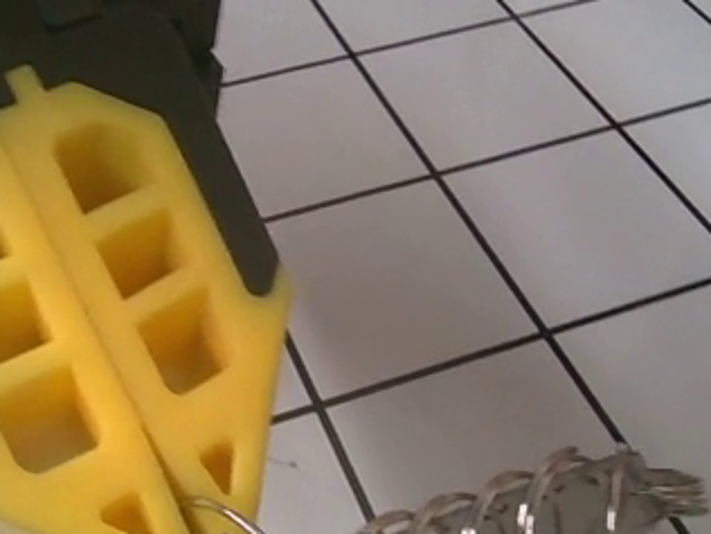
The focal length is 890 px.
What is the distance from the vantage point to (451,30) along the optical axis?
511mm

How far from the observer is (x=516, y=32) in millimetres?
513

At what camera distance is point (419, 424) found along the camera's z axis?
1.122ft

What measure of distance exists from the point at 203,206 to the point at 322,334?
10.23 inches

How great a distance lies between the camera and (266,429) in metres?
0.107

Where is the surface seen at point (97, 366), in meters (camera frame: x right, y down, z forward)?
(-0.030, 0.011, 0.099)

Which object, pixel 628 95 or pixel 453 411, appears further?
pixel 628 95

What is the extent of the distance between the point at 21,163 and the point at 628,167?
15.16 inches

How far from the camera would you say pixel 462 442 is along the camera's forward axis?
33.8cm

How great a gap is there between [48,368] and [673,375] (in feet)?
1.033

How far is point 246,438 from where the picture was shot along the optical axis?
105mm

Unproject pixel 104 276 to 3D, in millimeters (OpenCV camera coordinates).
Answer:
(-30, 1, 102)

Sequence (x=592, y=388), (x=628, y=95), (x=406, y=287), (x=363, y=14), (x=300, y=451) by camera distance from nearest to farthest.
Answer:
(x=300, y=451), (x=592, y=388), (x=406, y=287), (x=628, y=95), (x=363, y=14)

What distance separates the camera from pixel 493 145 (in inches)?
17.68

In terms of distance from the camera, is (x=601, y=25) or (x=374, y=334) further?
(x=601, y=25)

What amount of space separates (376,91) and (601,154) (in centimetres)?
11.7

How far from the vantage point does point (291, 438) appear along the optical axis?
33.4cm

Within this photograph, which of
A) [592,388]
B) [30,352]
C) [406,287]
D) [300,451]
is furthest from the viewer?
[406,287]

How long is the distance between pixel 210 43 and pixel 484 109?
0.324m

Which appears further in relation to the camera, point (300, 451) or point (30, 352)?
point (300, 451)

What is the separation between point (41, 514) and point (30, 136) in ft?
0.143

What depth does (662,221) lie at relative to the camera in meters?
0.422

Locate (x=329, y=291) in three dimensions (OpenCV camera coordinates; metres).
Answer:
(-0.012, 0.011, 0.381)
